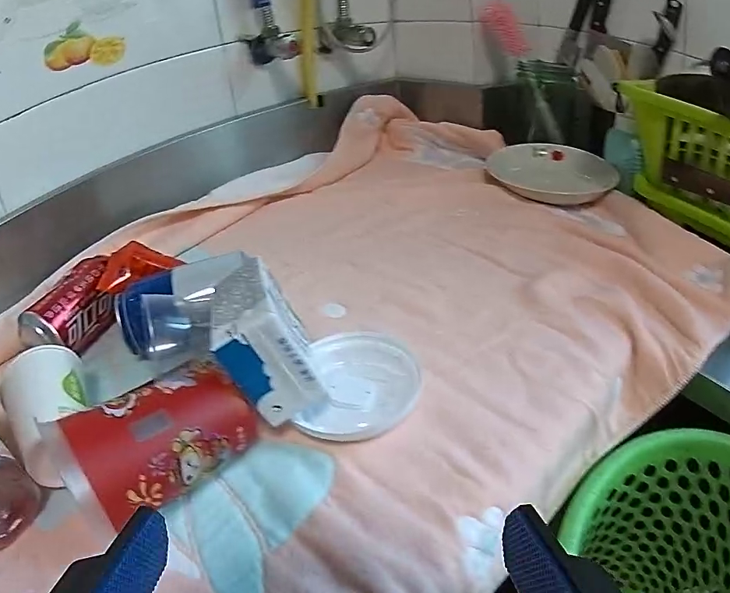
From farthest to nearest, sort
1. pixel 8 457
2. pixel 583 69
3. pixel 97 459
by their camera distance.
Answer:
1. pixel 583 69
2. pixel 8 457
3. pixel 97 459

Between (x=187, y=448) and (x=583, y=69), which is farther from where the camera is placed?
(x=583, y=69)

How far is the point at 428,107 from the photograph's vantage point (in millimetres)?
765

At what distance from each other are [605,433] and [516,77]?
0.587 m

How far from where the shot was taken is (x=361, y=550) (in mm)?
222

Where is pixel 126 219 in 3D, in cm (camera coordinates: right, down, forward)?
(-28.4, -10.4, 52.8)

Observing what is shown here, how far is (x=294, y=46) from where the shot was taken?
0.558m

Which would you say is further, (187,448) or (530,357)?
(530,357)

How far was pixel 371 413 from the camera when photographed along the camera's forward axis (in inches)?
11.87

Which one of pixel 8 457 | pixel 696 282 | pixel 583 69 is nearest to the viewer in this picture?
pixel 8 457

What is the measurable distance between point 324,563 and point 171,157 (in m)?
0.502

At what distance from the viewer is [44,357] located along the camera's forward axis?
0.926 ft

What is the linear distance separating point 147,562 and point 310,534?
158mm

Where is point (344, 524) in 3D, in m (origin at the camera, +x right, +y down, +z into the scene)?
(-0.010, 0.122, 0.237)

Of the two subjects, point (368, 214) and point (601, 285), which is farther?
point (368, 214)

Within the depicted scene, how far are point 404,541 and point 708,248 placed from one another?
44.5cm

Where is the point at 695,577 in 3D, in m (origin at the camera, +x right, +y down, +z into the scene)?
(0.340, 0.256, 0.332)

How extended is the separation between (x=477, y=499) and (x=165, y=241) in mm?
447

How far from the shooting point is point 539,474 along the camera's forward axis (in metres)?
0.262

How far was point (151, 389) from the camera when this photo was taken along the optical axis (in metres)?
0.244

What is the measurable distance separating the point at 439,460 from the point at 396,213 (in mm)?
346

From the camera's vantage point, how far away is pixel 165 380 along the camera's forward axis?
25.6 cm

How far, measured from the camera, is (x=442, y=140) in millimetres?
719
